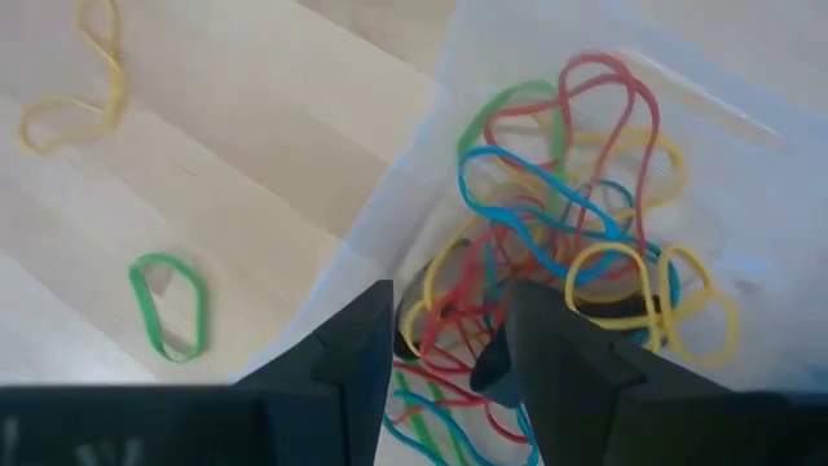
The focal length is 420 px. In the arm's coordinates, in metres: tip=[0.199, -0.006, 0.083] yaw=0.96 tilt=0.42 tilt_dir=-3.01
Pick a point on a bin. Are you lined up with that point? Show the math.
Bin: pixel (775, 206)
Going straight down, the gripper lands at: (488, 268)
Offset right in the picture ≈ 0.111 m
Offset up in the picture ≈ 0.026 m
Picture right, in the arm's axes = (cos(yaw), sin(yaw)) = (cos(0.96), sin(0.96)) = (0.574, 0.819)
Picture up, in the arm's axes = (-sin(yaw), cos(yaw)) = (-0.819, 0.574)
Move = offset right × picture right + offset up × picture up = 0.111 × (0.574, 0.819) + 0.026 × (-0.819, 0.574) = (0.042, 0.106) m
New position = tip + move = (0.199, -0.006) + (0.042, 0.106) = (0.241, 0.100) m
Length of the move = √(0.042² + 0.106²) = 0.114 m
Lined up (within 0.02 m)? 0.114 ≥ 0.02, so no
